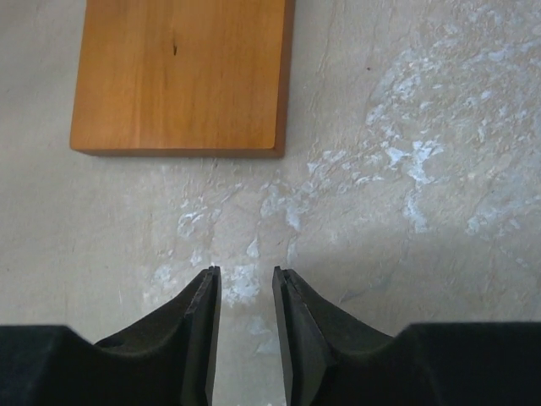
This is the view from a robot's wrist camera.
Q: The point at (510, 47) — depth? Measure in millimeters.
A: around 163 millimeters
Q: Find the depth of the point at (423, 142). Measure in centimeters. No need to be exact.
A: around 17 centimeters
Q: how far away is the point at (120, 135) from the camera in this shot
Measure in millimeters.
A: around 191 millimeters
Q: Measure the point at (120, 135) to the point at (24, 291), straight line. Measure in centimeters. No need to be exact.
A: around 12 centimeters
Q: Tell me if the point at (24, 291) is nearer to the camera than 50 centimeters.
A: yes
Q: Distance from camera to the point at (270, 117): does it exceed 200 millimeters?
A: no
